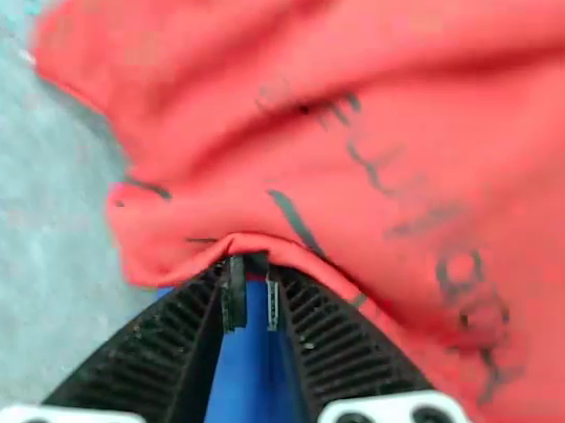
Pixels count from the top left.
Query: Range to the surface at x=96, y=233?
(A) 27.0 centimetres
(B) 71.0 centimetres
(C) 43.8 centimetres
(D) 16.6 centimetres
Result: (D) 16.6 centimetres
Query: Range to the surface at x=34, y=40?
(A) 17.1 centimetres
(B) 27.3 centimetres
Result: (A) 17.1 centimetres
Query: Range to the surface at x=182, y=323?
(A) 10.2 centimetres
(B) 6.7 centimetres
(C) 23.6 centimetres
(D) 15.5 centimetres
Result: (A) 10.2 centimetres
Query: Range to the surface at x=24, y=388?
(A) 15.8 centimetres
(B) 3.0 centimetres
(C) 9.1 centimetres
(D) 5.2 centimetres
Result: (A) 15.8 centimetres
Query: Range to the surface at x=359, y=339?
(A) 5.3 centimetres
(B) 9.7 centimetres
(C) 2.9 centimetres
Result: (B) 9.7 centimetres
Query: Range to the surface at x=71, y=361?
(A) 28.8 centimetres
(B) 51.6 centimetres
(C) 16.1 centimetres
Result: (C) 16.1 centimetres
